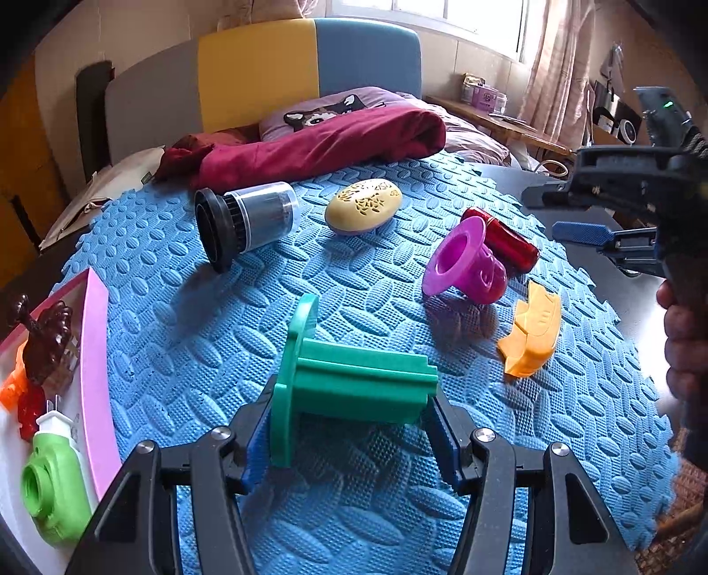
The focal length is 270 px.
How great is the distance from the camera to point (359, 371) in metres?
0.098

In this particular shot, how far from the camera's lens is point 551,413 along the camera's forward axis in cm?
11.7

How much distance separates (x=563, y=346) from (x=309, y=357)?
17.1 cm

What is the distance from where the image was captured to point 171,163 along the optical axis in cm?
26.6

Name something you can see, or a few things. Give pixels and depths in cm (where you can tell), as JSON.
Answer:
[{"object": "blue foam mat", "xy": [221, 310], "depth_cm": 15.3}, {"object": "black-and-clear cylinder", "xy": [246, 221]}, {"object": "red canister", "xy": [511, 241], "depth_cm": 18.2}, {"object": "dark red cloth", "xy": [310, 146], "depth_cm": 25.9}, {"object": "pink-rimmed tray", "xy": [95, 354]}, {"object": "green plug-like toy", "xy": [53, 482]}]

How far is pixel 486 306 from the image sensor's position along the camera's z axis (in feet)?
0.543

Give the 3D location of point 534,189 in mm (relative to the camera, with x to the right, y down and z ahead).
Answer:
(129, -84, 145)

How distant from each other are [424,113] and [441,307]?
0.799 ft

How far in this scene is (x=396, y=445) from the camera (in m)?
0.111

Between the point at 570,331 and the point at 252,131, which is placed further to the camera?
the point at 252,131

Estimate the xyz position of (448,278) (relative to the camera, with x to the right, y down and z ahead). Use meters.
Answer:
(0.055, -0.017, 0.147)

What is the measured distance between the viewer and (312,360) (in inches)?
3.87

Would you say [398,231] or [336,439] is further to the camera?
[398,231]

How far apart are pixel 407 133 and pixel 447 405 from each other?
0.972 ft

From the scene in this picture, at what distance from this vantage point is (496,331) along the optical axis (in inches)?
6.00

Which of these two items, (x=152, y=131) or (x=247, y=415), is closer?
(x=247, y=415)

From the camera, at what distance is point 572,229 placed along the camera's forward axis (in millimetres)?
158

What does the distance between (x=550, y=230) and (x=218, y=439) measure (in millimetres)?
354
